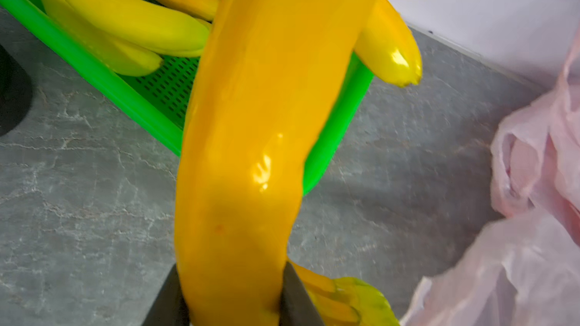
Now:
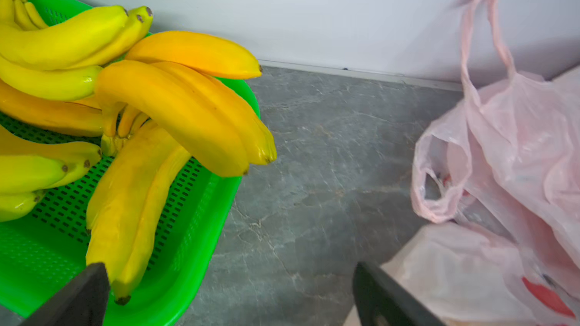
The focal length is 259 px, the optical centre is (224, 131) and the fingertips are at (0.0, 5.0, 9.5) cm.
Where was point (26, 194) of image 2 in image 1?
[155, 55]
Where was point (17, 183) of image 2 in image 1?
[162, 39]
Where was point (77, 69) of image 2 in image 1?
out of view
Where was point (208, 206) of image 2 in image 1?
[337, 103]
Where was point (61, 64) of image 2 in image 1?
out of view
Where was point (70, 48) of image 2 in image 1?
out of view
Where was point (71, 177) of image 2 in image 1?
[200, 53]
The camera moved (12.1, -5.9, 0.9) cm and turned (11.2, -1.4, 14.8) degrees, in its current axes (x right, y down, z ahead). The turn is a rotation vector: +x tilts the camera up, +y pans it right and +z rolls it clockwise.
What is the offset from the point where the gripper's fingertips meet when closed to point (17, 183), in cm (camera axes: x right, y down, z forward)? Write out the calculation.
In image 1: (162, 39)
Lens distortion: small
Corrected for the turn = (162, 39) rotated by (-11.2, 1.4, -14.8) degrees = (157, 110)
Parallax in x = 157 − 17 = 140 px
Pixels from centre = 157 − 224 = -67 px
Depth = (focal length × move right − pixels from centre × move ahead) / parallax = (259 × 12.1 − (-67) × 0.9) / 140 = (3133.9 − (-60.3)) / 140 = 3194.2 / 140 = 22.8 cm
Right of the camera ≈ -18.3 cm
Down from the camera ≈ 4.3 cm
Offset = (right, down, depth) − fingertips = (-18.3, 4.3, 22.8) − (0.0, 5.0, 9.5) = (-18.3, -0.7, 13.3) cm
Between the fingers? no
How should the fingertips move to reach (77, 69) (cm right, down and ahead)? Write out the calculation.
In image 1: out of view, so can't triangulate
Estimated depth ≈ 26.8 cm
Right of the camera ≈ -15.2 cm
Down from the camera ≈ -6.1 cm
Offset = (right, down, depth) − fingertips = (-15.2, -6.1, 26.8) − (0.0, 5.0, 9.5) = (-15.2, -11.1, 17.3) cm
Between the fingers? no
